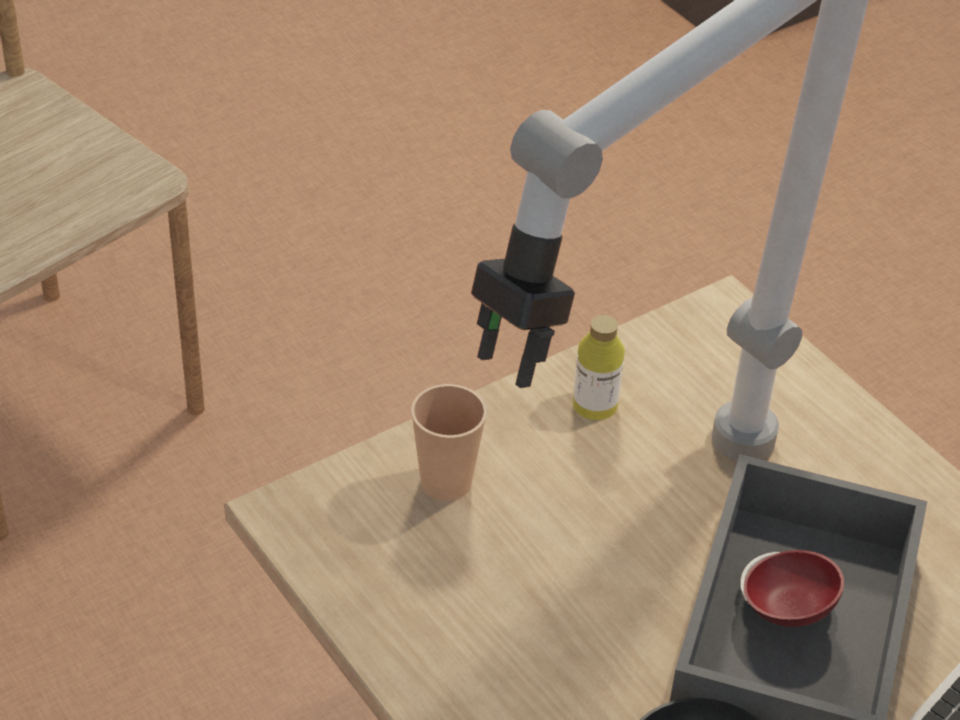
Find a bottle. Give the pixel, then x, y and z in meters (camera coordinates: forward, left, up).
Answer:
(599, 370), at (2.040, -0.132, -0.012)

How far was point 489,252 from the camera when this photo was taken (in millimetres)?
3275

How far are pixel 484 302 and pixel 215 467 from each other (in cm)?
131.9

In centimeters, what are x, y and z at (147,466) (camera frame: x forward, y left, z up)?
(286.7, 51.8, -16.6)

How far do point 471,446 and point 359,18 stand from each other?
2.04m

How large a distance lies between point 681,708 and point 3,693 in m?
1.17

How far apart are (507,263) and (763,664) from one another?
0.52m

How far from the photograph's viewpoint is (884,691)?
1.74 metres

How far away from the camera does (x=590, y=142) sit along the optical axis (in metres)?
1.56

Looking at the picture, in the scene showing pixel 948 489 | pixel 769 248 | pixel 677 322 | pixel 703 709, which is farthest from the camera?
pixel 677 322

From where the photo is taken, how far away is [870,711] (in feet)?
5.94

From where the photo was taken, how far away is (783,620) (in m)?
1.82

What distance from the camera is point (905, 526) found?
193.9 centimetres

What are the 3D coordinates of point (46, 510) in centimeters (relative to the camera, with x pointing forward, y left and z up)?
(279.3, 65.7, -22.8)

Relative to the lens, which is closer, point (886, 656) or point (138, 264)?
point (886, 656)

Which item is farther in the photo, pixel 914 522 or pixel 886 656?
pixel 914 522

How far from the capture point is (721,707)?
1753mm

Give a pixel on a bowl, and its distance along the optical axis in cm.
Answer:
[794, 587], 189.3 cm

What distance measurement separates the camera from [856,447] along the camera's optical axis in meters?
2.08
